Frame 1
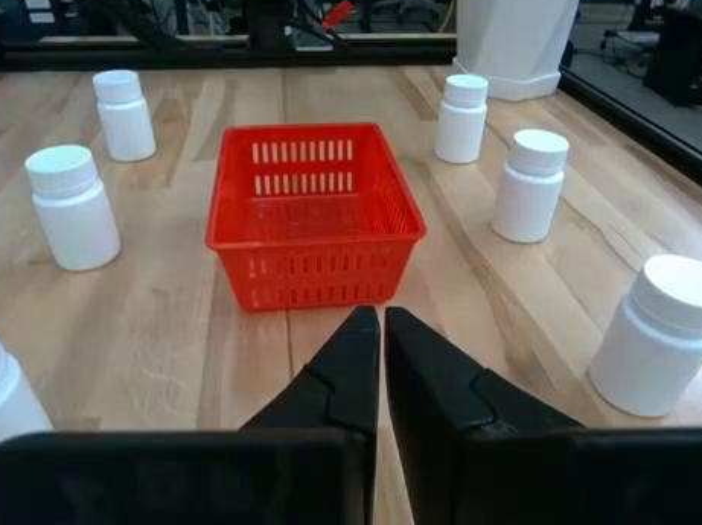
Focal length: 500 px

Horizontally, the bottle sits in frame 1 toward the left.
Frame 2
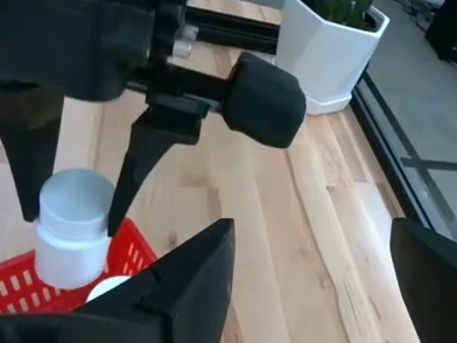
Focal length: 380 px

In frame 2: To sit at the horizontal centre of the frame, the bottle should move right.
